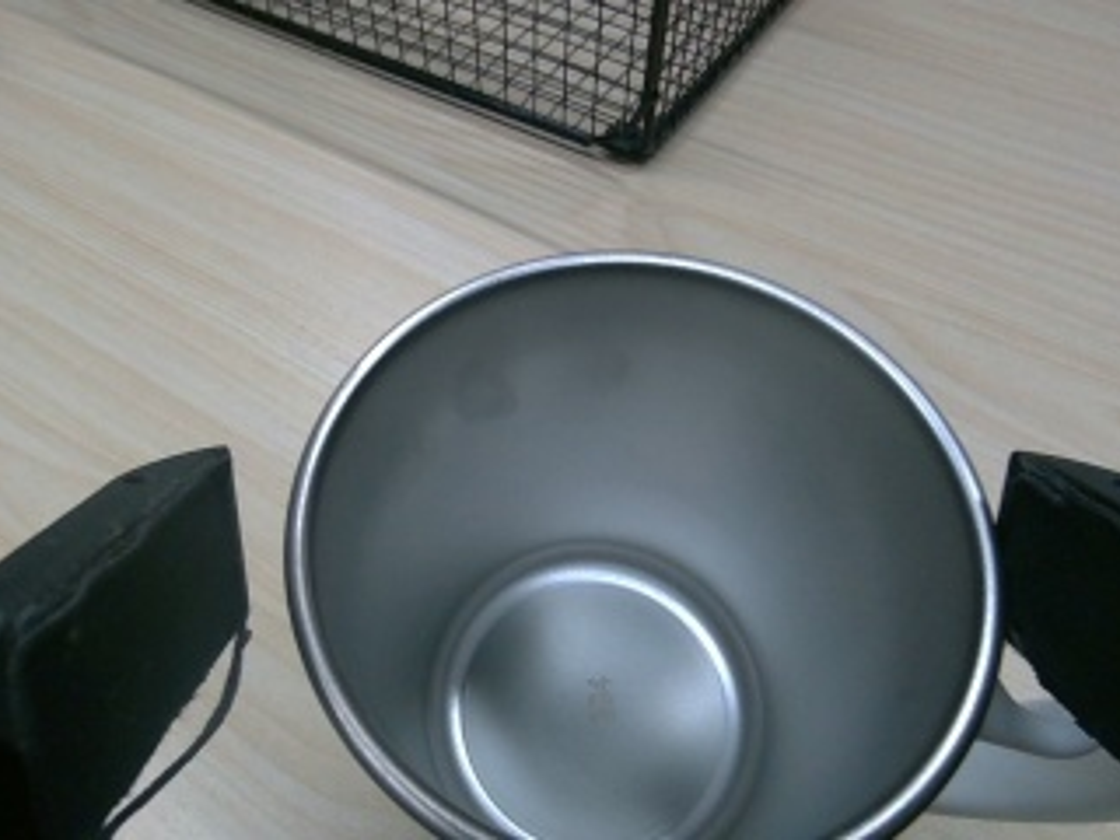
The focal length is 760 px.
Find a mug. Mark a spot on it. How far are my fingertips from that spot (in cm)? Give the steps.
Where the fingertips would meet: at (601, 464), depth: about 11.2 cm
Mug: at (642, 579), depth: about 12.4 cm
Forward = object depth - fingertip depth = 12.4 - 11.2 = 1.2 cm
Right of the fingertips: about 0.8 cm
Down from the fingertips: about 1.9 cm
Straight-line distance = sqrt(forward^2 + right^2 + down^2) = sqrt(1.2^2 + 0.8^2 + 1.9^2) = 2.4 cm
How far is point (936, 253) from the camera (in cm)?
26.6
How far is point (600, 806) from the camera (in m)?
0.10
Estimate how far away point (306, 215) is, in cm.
27.5
